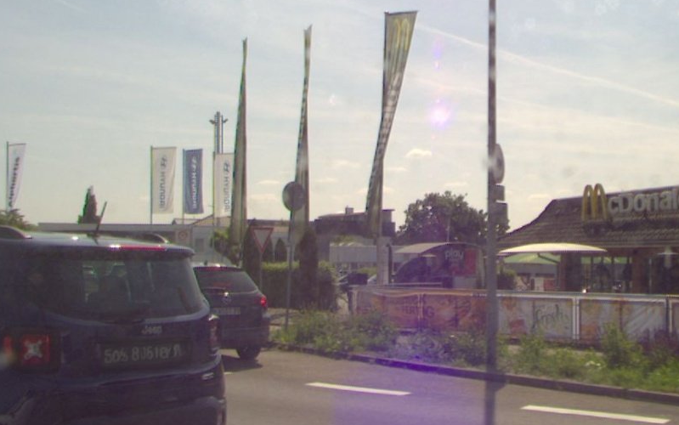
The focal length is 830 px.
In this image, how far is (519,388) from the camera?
1005 cm

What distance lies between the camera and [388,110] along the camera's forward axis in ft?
83.8

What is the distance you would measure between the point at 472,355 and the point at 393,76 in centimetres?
1519

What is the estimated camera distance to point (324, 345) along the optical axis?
14220 millimetres

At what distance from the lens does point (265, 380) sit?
35.3 feet

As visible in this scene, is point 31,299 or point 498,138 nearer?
point 31,299

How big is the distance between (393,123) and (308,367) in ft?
46.4

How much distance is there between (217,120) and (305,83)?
1235 inches

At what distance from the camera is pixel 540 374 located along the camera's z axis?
34.6 feet

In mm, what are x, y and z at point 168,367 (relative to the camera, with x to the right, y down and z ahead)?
(-964, 854, 4857)

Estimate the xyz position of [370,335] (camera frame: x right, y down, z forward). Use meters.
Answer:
(0.60, 2.16, 15.26)

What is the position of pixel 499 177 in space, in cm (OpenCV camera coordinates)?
(250, -53, 1280)

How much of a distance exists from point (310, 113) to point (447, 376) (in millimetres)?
17858

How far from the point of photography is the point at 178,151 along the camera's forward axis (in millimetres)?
48647

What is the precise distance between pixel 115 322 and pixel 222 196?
150 ft

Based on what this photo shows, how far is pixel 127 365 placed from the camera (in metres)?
4.63

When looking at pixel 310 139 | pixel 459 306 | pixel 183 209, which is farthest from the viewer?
pixel 183 209

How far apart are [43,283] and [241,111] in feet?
81.3

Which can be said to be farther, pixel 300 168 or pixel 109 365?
pixel 300 168

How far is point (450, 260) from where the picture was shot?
3695 centimetres

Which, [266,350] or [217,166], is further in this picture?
[217,166]

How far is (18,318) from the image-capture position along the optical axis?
180 inches

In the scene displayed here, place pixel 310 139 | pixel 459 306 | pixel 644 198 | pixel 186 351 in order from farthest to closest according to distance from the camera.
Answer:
pixel 310 139, pixel 644 198, pixel 459 306, pixel 186 351
